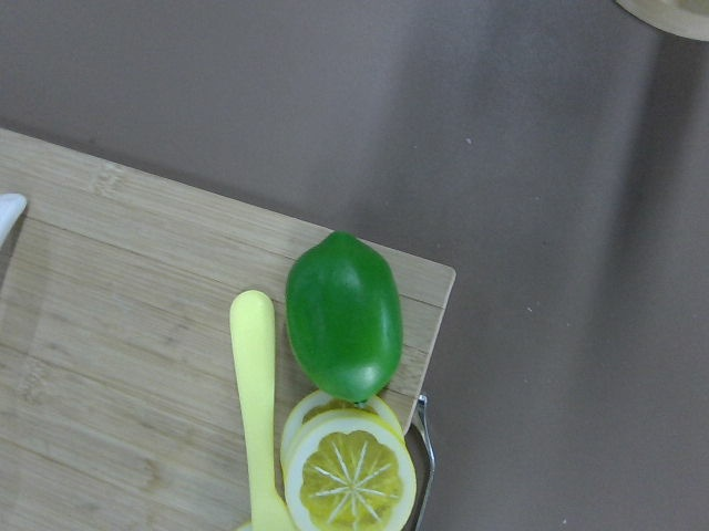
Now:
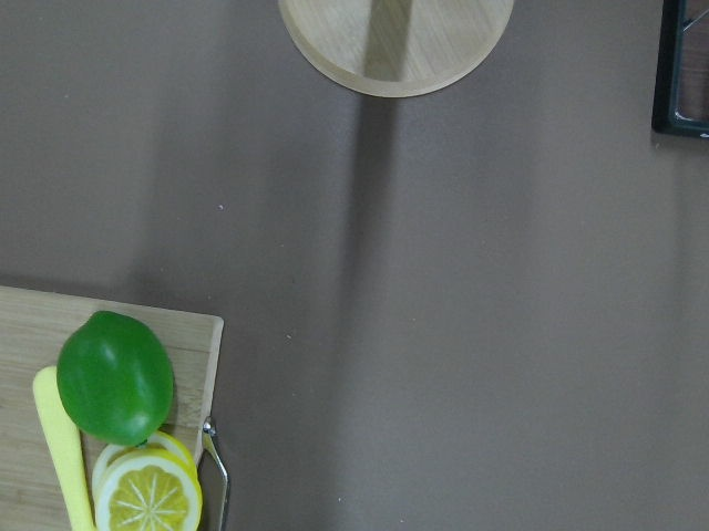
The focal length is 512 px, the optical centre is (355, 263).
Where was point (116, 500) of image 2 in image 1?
[313, 465]
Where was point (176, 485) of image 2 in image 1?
[390, 461]
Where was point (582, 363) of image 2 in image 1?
out of view
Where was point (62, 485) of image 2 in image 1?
[246, 432]
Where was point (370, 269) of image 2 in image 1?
[646, 243]
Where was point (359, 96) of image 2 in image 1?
[660, 33]
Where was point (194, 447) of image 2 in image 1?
[406, 420]
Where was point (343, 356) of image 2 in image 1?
[596, 345]
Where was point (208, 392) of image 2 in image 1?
[429, 356]
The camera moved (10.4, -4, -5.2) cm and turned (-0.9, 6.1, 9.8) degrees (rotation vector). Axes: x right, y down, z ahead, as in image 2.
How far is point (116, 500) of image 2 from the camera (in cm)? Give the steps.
In image 1: (313, 465)
Lens distortion: small
Corrected for the turn = (313, 465) rotated by (0.9, -6.1, -9.8) degrees = (293, 467)
Shift in x = 293 − 116 = 177 px
Pixels from centre = 293 − 355 = -62 px
Depth = (focal length × move right − pixels from centre × move ahead) ÷ shift = (512 × 10.4 − (-62) × (-5.2)) ÷ 177 = (5324.8 − 322.4) ÷ 177 = 5002.4 ÷ 177 = 28.3 cm
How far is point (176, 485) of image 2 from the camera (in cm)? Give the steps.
In image 1: (390, 461)
Lens distortion: small
Corrected for the turn = (390, 461) rotated by (0.9, -6.1, -9.8) degrees = (368, 447)
Shift in x = 368 − 176 = 192 px
Pixels from centre = 368 − 355 = 13 px
Depth = (focal length × move right − pixels from centre × move ahead) ÷ shift = (512 × 10.4 − 13 × (-5.2)) ÷ 192 = (5324.8 − (-67.6)) ÷ 192 = 5392.4 ÷ 192 = 28.1 cm
